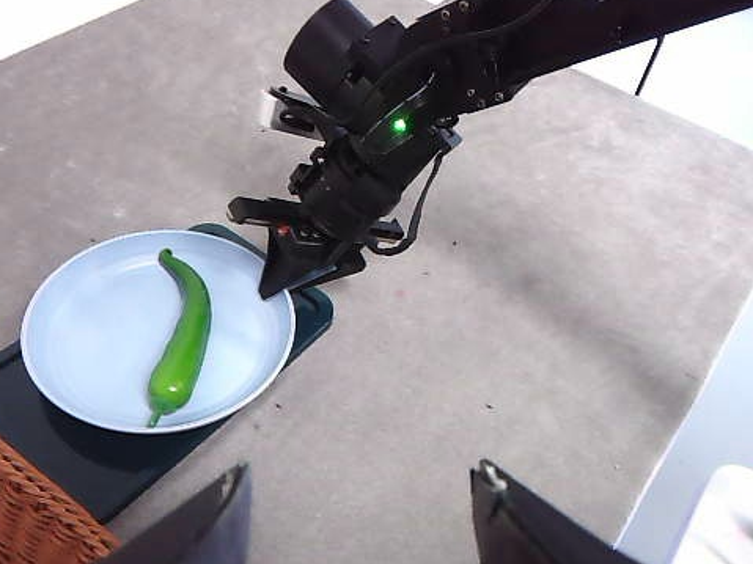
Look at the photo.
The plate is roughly 201 mm across.
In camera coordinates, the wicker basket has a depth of 436 mm.
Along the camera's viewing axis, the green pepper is 520 mm out.
